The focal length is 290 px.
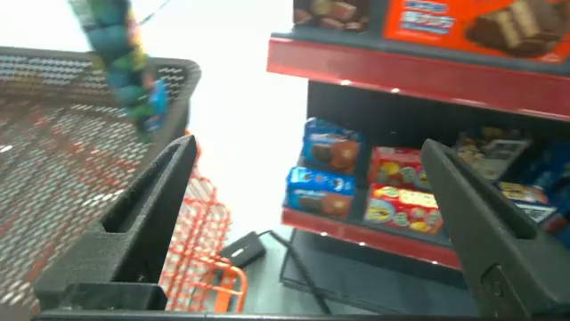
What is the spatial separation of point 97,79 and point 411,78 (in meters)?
0.447

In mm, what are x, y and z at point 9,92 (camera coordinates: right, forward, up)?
(-456, 472, 118)

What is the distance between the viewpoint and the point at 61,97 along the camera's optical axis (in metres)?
0.467

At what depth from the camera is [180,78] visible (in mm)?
415

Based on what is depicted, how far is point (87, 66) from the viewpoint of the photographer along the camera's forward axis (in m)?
0.432

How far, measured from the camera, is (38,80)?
0.454m

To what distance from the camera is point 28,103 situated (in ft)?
1.564

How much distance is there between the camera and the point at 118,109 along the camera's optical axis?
46.4cm

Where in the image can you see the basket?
[54,116]

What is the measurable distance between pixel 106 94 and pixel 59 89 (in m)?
0.079

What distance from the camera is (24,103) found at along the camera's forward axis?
1.565 ft

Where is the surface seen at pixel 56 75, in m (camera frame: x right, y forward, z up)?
(-0.357, 0.446, 0.138)

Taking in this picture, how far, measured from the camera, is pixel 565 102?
0.743 ft
